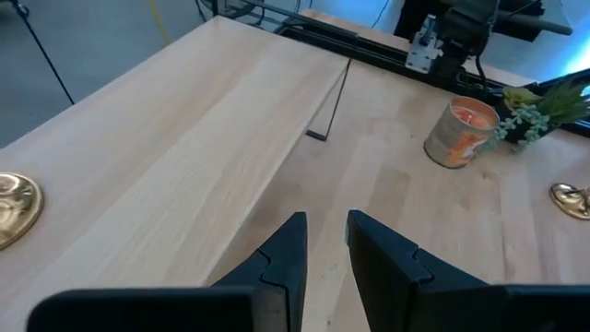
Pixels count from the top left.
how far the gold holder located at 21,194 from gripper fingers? 22.0 centimetres
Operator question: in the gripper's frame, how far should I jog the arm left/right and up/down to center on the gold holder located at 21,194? left by 20.0 centimetres and down by 3.0 centimetres
